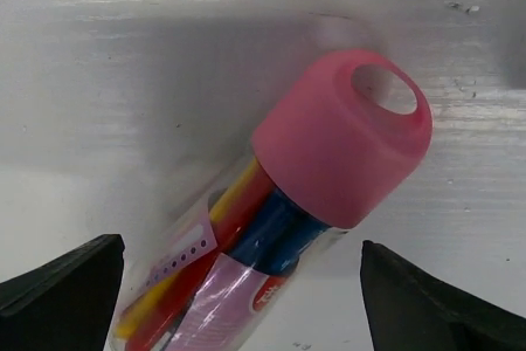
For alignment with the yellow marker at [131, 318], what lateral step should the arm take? I'd say 3.7 cm left.
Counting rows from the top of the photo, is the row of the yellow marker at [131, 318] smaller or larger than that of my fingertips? The row number is larger for the yellow marker at [131, 318].
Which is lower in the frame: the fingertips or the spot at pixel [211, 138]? In the frame, the fingertips appear lower than the spot at pixel [211, 138].
